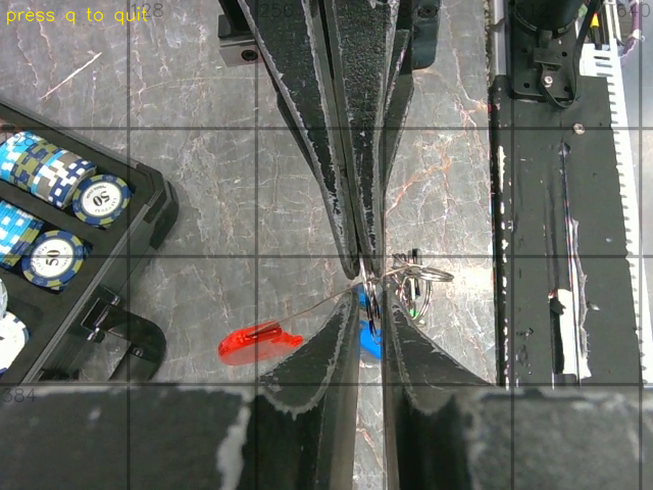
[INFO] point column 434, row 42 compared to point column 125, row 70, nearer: Point column 434, row 42
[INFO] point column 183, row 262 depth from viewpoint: 377 mm
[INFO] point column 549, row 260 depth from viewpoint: 363 mm
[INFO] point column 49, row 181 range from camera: 327 mm
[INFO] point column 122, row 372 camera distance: 332 mm
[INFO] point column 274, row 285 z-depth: 369 mm
